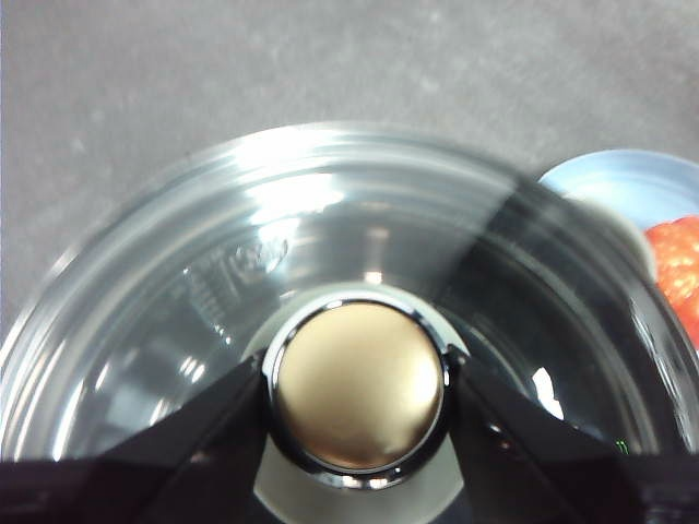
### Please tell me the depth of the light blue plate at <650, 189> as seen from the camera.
around 15.0 in

